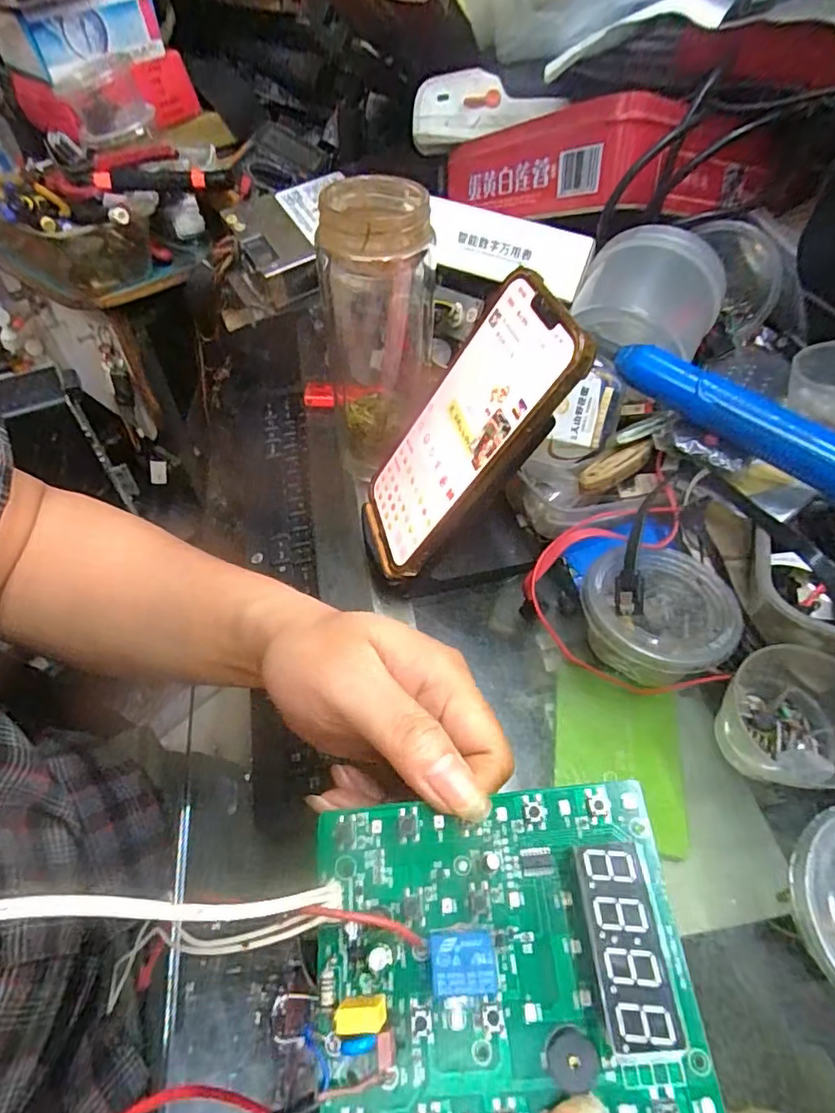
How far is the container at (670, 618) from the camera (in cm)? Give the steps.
Edges: (584, 616), (743, 616)
True size across the line of sight ≈ 9.0 cm
Apparent size = 743 − 584 = 159 px
Focal length ≈ 560 px
Distance from the camera = focal length × true size / apparent size = 560 × 9.0 / 159 = 31.7 cm
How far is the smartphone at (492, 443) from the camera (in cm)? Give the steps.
Edges: (560, 302), (381, 574)
True size across the line of sight ≈ 17.7 cm
Apparent size = √((560 − 381)² + (574 − 302)²) = 326 px
Distance from the camera = focal length × true size / apparent size = 560 × 17.7 / 326 = 30.4 cm
